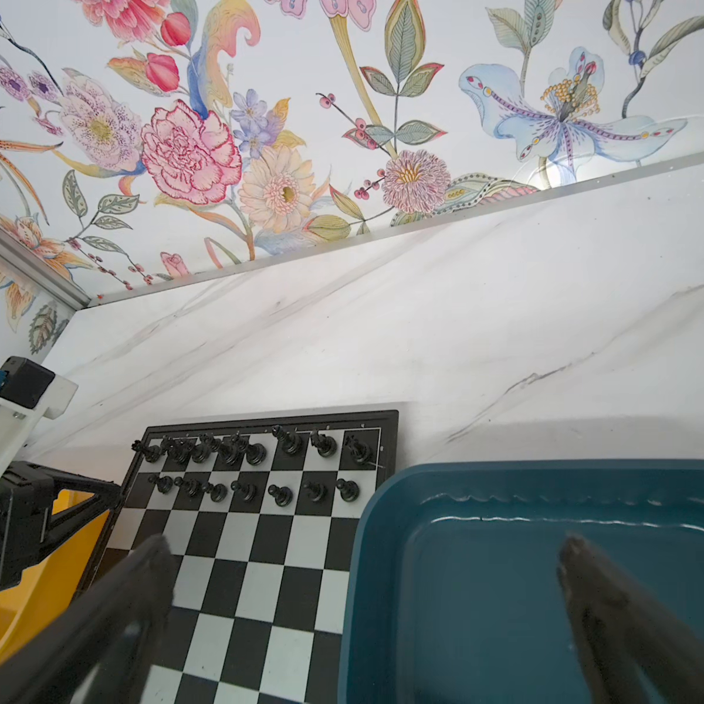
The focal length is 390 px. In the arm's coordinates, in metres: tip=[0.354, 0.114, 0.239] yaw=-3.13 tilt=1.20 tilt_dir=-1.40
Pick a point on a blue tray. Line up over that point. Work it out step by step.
Blue tray: pixel (456, 629)
Going straight down, the gripper lands at: (491, 639)
Error right in the image ≈ -0.021 m
Error up in the image ≈ 0.006 m
Image right, in the arm's axes = (cos(yaw), sin(yaw)) = (cos(-3.13), sin(-3.13)) = (-1.000, -0.012)
Image up, in the arm's axes = (-sin(yaw), cos(yaw)) = (0.012, -1.000)
Move = error right * image right + error up * image up = -0.021 * (-1.000, -0.012) + 0.006 * (0.012, -1.000) = (0.021, -0.006) m
Goal = tip + move = (0.354, 0.114) + (0.021, -0.006) = (0.375, 0.108) m
Distance to move = sqrt(0.021^2 + (-0.006)^2) = 0.022 m
Lined up before the move (within 0.02 m)? 0.022 >= 0.02, so no
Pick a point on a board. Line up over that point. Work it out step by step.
Board: pixel (257, 614)
Going straight down, the gripper lands at: (491, 639)
Error right in the image ≈ -0.169 m
Error up in the image ≈ 0.020 m
Image right, in the arm's axes = (cos(yaw), sin(yaw)) = (cos(-3.13), sin(-3.13)) = (-1.000, -0.012)
Image up, in the arm's axes = (-sin(yaw), cos(yaw)) = (0.012, -1.000)
Move = error right * image right + error up * image up = -0.169 * (-1.000, -0.012) + 0.020 * (0.012, -1.000) = (0.169, -0.018) m
Goal = tip + move = (0.354, 0.114) + (0.169, -0.018) = (0.523, 0.096) m
Distance to move = sqrt(0.169^2 + (-0.018)^2) = 0.170 m
Lined up before the move (within 0.02 m)? 0.170 >= 0.02, so no
